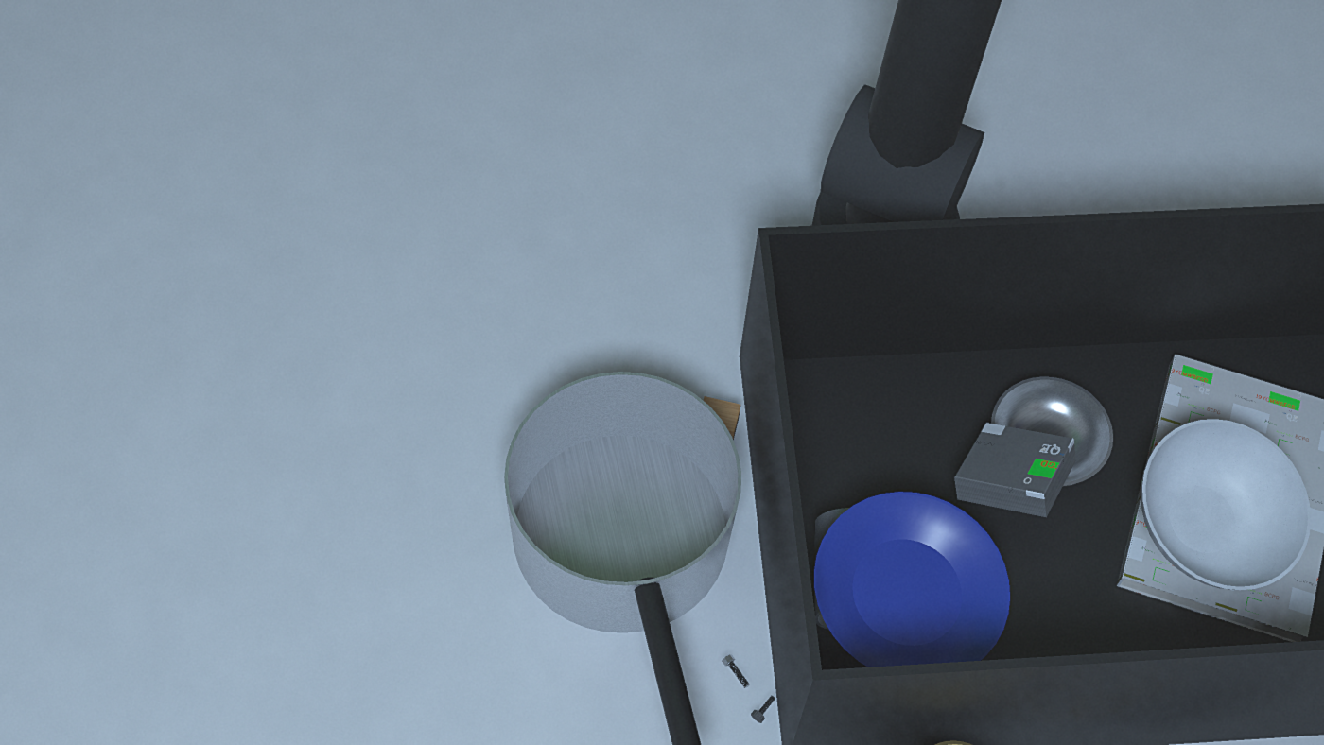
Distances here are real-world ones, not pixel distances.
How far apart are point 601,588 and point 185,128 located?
2.263 ft

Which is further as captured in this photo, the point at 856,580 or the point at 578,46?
the point at 578,46

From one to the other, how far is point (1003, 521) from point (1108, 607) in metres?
0.12

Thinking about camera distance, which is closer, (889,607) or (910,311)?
(889,607)

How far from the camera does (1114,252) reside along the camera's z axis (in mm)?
1612

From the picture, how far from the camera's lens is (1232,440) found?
163.7 cm

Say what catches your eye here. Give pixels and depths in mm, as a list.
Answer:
- bowl (1060, 418): 1712 mm

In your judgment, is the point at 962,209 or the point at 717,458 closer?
the point at 717,458

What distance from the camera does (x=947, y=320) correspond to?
1.69m

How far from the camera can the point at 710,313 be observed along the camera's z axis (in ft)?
5.78

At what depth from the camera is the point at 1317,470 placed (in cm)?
167.9

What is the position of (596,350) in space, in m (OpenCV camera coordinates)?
(-0.062, -0.021, 1.738)

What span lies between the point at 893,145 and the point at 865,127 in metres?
0.04

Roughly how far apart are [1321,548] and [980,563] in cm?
33.1

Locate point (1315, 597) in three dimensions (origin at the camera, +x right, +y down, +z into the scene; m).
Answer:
(0.582, 0.201, 1.638)

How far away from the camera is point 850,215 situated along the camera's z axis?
1.76 metres

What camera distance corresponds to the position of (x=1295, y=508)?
1618 millimetres

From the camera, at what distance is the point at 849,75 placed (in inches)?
75.16
